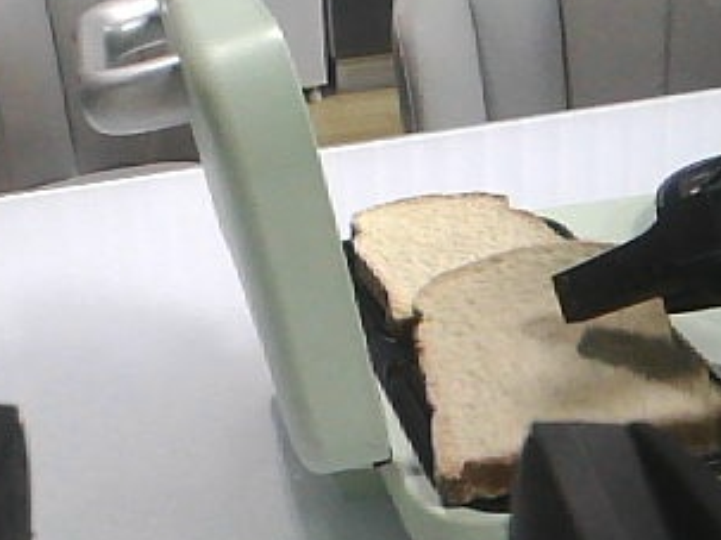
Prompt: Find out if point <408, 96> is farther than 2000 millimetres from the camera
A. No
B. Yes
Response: A.

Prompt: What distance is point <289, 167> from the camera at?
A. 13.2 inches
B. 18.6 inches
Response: A.

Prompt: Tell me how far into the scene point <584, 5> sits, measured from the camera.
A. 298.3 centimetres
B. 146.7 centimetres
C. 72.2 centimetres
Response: B.

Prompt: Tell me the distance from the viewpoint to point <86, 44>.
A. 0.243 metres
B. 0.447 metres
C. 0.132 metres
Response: B.

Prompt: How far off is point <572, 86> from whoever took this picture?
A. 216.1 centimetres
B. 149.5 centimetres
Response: B.

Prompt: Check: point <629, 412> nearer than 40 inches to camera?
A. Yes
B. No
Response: A.

